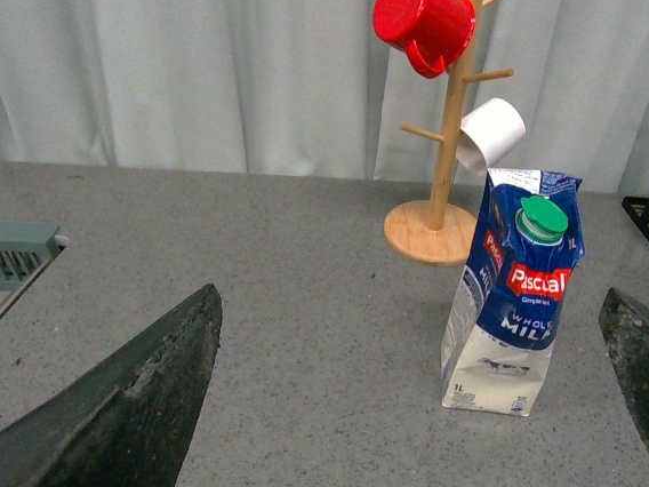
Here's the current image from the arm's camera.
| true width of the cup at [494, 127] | 6.1 centimetres. |
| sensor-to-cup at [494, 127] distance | 51.0 centimetres. |
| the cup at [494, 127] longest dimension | 9.2 centimetres. |
